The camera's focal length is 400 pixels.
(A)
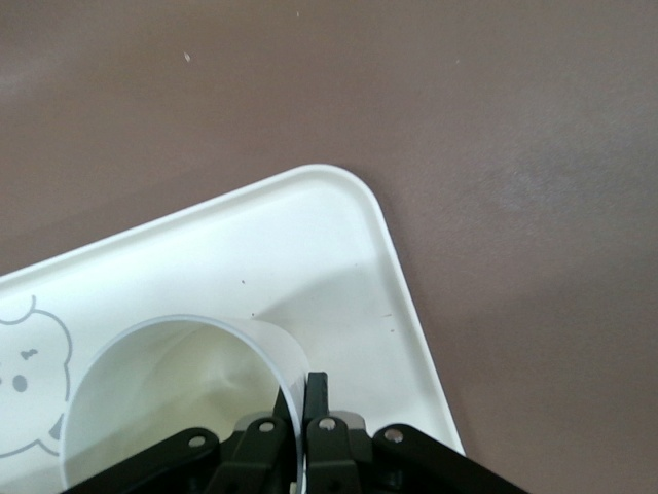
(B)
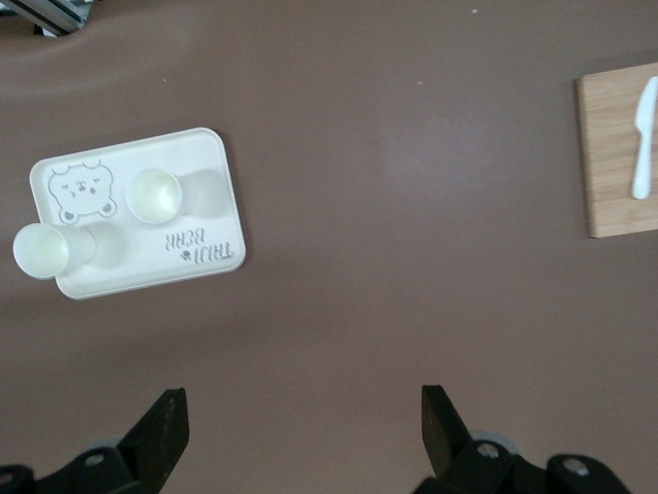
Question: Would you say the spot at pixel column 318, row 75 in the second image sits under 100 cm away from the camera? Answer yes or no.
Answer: yes

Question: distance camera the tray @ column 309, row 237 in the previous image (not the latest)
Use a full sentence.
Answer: The estimated depth of the tray @ column 309, row 237 in the previous image (not the latest) from the camera is 20.7 cm.

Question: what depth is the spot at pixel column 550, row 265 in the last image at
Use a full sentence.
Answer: The estimated depth of the spot at pixel column 550, row 265 in the last image from the camera is 60.9 cm.

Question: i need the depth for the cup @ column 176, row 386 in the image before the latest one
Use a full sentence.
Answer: The camera's distance to the cup @ column 176, row 386 in the image before the latest one comes out to 17.1 cm.

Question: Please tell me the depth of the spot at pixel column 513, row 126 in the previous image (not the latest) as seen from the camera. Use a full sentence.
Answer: Seen from the camera, the spot at pixel column 513, row 126 in the previous image (not the latest) lies at a depth of 20.2 cm.

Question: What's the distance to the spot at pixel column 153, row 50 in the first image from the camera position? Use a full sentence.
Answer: The camera sees the spot at pixel column 153, row 50 in the first image at a depth of 22.0 cm.

